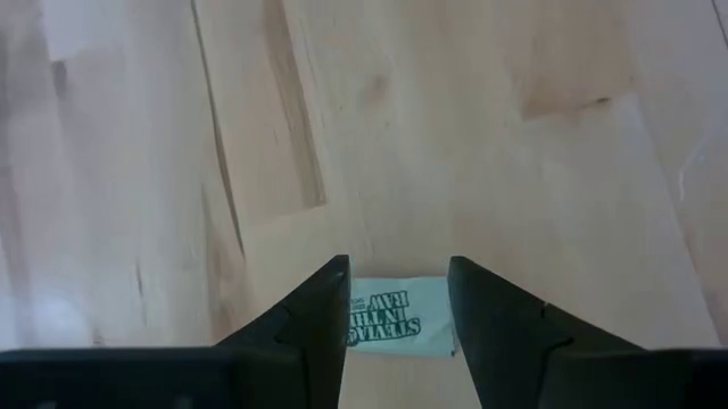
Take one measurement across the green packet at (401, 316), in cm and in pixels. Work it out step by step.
Physical size ~ 3.0 cm
Edges: (401, 280), (401, 353)
Size in pixels = 353 - 280 = 73 px
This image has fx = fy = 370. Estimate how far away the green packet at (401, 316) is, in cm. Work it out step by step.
Depth = focal length * physical size / size in pixels = 370 * 3.0 / 73 = 15.2 cm
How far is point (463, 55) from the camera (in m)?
0.154
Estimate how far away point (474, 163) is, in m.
0.150
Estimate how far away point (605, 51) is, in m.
0.144
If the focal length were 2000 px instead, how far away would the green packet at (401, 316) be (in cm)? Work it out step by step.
Depth = focal length * physical size / size in pixels = 2000 * 3.0 / 73 = 82.2 cm
